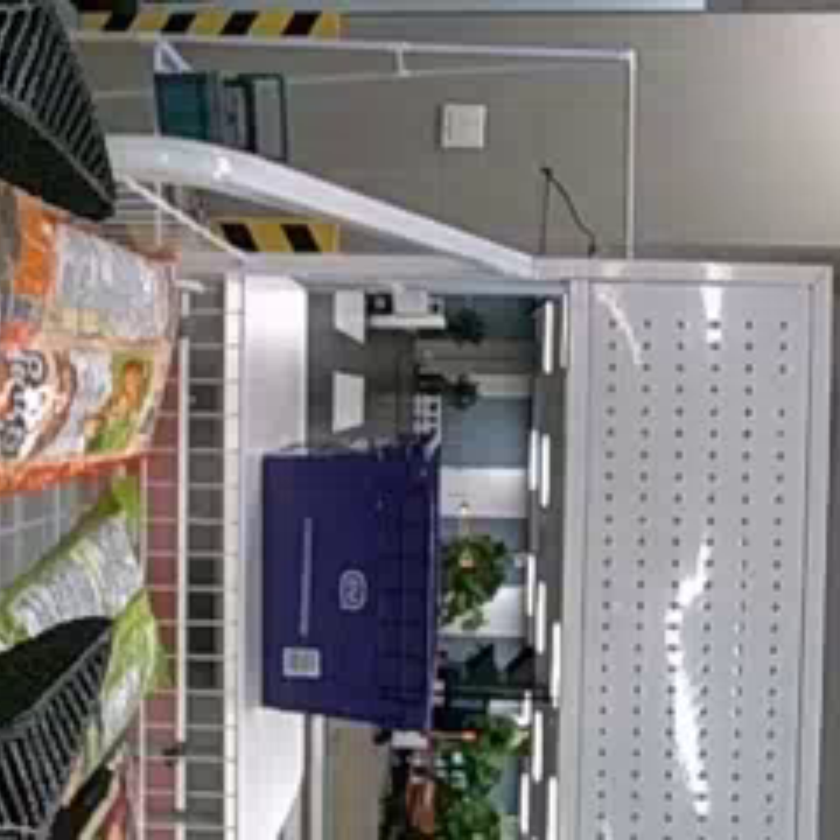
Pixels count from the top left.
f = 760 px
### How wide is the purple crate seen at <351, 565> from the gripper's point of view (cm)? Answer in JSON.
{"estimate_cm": 33.2}

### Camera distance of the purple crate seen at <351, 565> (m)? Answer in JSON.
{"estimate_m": 1.429}

